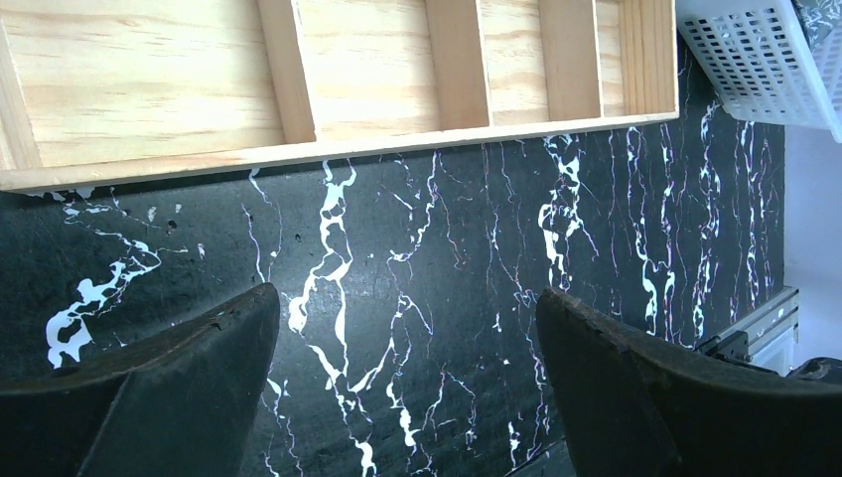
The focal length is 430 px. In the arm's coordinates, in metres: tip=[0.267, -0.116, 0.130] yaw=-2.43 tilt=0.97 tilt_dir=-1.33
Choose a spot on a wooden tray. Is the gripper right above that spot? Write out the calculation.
Wooden tray: pixel (159, 88)
Going straight down, the gripper lands at: (296, 263)
Error right in the image ≈ -0.067 m
Error up in the image ≈ 0.087 m
Image right, in the arm's axes = (cos(yaw), sin(yaw)) = (cos(-2.43), sin(-2.43)) = (-0.757, -0.653)
Image up, in the arm's axes = (-sin(yaw), cos(yaw)) = (0.653, -0.757)
Move = error right × image right + error up × image up = -0.067 × (-0.757, -0.653) + 0.087 × (0.653, -0.757) = (0.108, -0.022) m
Goal = tip + move = (0.267, -0.116) + (0.108, -0.022) = (0.375, -0.138) m
Distance to move = √(0.108² + (-0.022)²) = 0.110 m
Lined up (within 0.02 m)? 0.110 ≥ 0.02, so no
